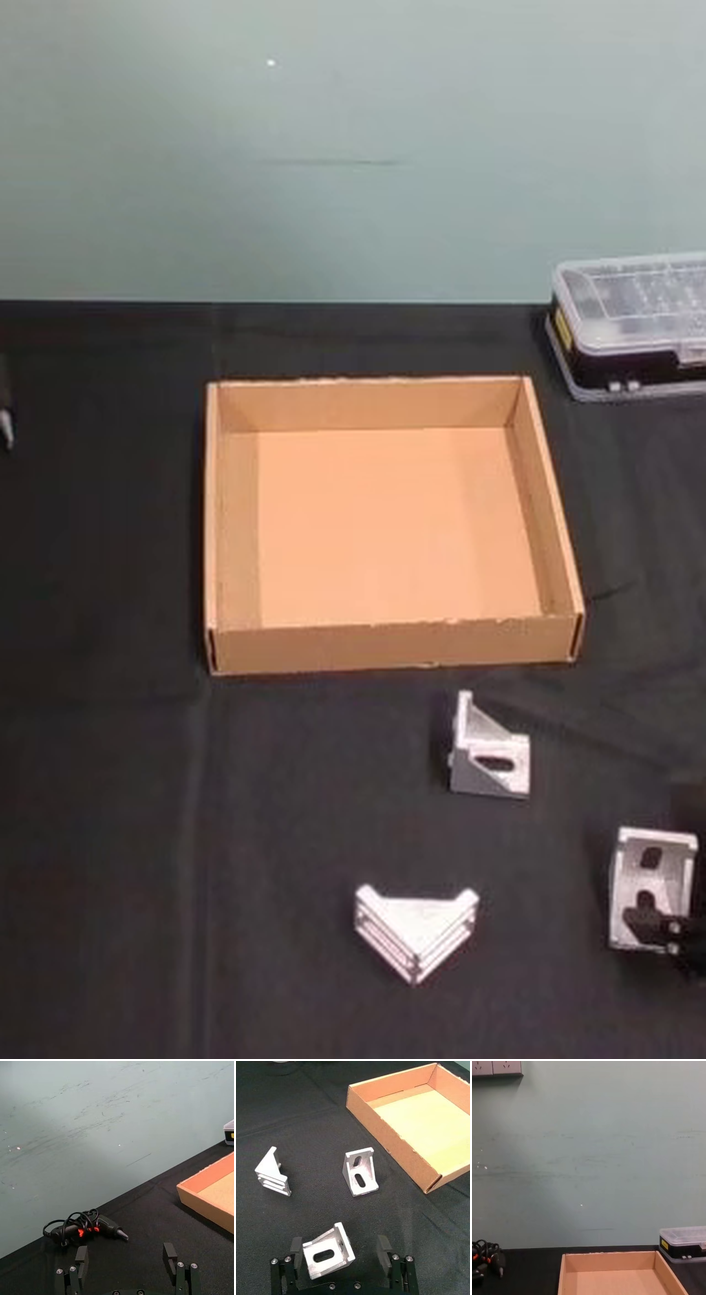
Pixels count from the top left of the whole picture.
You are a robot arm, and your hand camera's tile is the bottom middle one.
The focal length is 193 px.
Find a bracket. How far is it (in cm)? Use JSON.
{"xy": [327, 1259], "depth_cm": 19.8}
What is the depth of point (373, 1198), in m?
0.24
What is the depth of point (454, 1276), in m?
0.20
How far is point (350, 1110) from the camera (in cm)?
33.2
